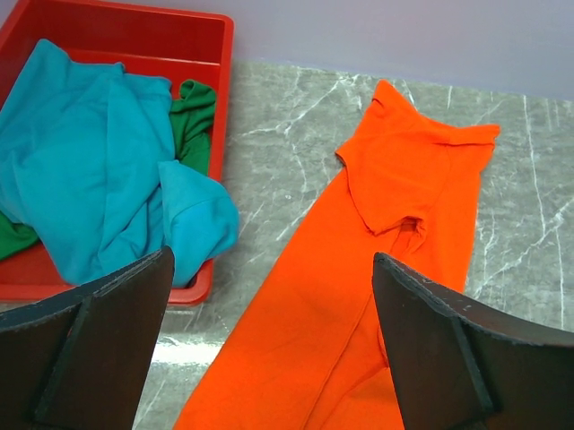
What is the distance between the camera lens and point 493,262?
0.464 metres

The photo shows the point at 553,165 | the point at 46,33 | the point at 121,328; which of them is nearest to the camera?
the point at 121,328

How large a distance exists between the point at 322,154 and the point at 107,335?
0.451 metres

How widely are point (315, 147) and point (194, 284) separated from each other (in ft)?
0.945

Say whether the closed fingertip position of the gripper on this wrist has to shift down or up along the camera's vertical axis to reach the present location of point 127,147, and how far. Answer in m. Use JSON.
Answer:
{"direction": "up", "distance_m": 0.099}

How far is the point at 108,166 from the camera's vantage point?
1.285 feet

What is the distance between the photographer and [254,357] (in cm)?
36.2

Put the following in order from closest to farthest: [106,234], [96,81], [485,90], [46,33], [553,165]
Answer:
[106,234] < [96,81] < [46,33] < [553,165] < [485,90]

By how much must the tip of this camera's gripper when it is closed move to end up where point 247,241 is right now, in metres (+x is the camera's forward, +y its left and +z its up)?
(0.282, 0.041, -0.012)

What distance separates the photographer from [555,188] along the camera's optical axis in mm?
548

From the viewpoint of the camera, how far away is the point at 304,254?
1.399 feet

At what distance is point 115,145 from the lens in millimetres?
400

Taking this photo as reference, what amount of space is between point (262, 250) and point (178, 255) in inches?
5.47

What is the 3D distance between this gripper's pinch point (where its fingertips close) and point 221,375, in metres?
0.253

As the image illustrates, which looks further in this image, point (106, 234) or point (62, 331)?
point (106, 234)

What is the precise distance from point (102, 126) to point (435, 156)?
45.5 centimetres

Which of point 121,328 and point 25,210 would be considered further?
point 25,210

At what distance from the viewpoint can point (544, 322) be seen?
43.1 cm

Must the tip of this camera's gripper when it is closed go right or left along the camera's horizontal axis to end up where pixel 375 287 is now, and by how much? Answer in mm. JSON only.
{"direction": "right", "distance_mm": 43}

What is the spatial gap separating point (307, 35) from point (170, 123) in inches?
10.68

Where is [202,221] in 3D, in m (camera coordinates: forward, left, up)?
(0.320, 0.076, -0.004)

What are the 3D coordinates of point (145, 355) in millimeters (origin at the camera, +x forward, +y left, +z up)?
(121, 49, -48)

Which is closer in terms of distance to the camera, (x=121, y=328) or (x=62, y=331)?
(x=62, y=331)

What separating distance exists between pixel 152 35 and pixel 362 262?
18.15 inches

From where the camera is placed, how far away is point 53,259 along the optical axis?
358 mm

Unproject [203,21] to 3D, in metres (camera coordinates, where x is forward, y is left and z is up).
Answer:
(0.518, 0.123, 0.291)

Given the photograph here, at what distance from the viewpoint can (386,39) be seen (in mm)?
568
